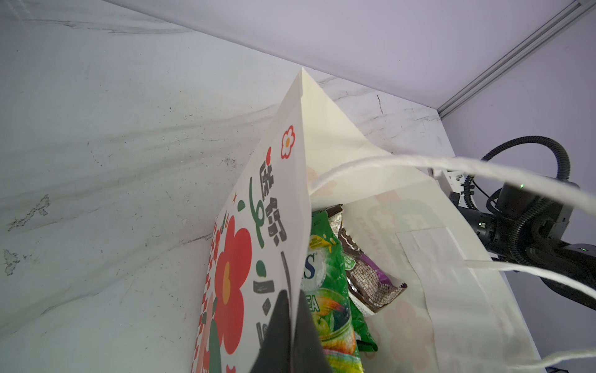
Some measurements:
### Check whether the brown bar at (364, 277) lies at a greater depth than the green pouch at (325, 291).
yep

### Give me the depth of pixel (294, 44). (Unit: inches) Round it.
roughly 22 inches

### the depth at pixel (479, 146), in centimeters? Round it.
roughly 67 centimeters

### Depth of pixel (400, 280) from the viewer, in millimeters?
roughly 206 millimeters

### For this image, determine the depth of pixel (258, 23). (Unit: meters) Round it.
roughly 0.50 meters

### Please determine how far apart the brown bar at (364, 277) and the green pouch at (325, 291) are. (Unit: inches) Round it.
roughly 2 inches

